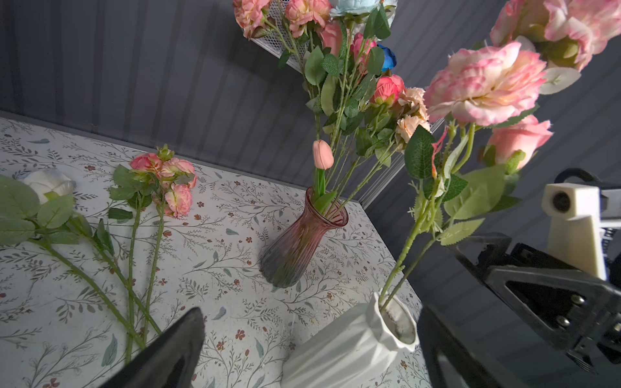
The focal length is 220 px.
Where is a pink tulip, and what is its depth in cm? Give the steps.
Pixel: (322, 152)
Edge pixels: (320, 140), (325, 169)
Apparent span = sqrt((325 - 320)^2 + (169 - 140)^2) = 29 px
Actual span ≈ 4.5 cm
Depth = focal length * actual span / apparent span = 220 * 4.5 / 29 = 34.1 cm
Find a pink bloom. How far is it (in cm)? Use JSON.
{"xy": [486, 88], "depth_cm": 16.0}
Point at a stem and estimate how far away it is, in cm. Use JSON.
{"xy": [93, 285], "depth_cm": 31.1}
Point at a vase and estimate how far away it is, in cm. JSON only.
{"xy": [288, 255], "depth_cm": 44.8}
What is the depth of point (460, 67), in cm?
16.3
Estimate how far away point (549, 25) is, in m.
0.154
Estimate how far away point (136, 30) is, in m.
0.432
